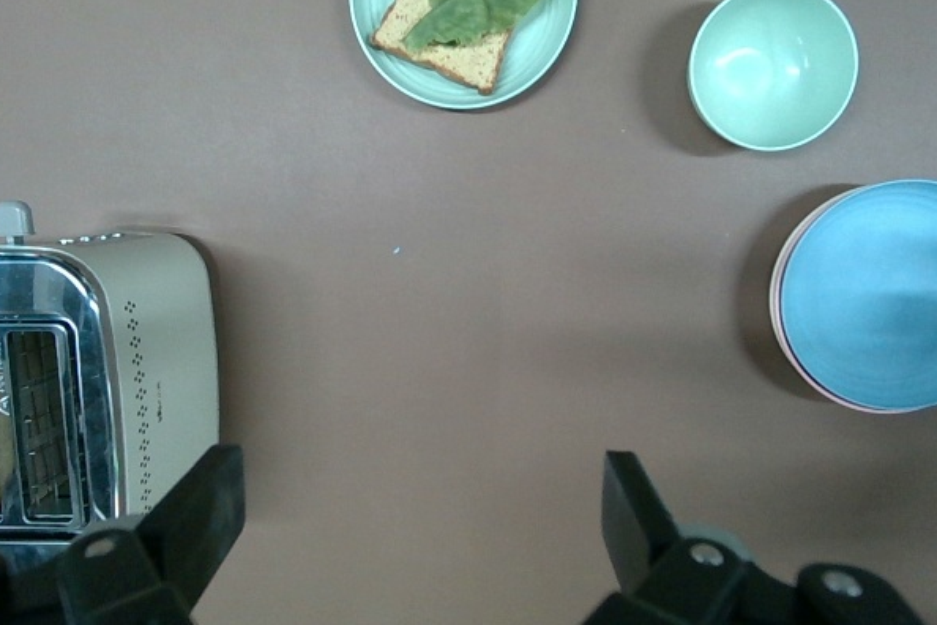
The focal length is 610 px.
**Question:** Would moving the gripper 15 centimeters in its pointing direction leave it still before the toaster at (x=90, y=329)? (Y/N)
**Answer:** Y

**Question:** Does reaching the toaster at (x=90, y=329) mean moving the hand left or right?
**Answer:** left

